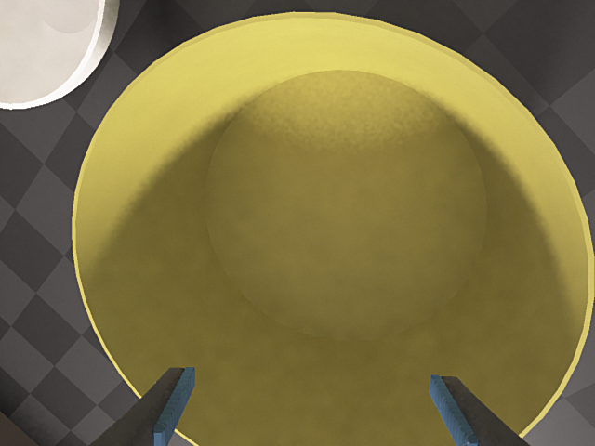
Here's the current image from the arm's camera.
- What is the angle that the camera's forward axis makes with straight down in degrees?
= 23
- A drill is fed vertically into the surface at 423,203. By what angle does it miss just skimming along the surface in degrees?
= 90
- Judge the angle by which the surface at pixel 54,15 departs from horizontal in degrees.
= 0
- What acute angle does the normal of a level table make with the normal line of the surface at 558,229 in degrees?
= 88
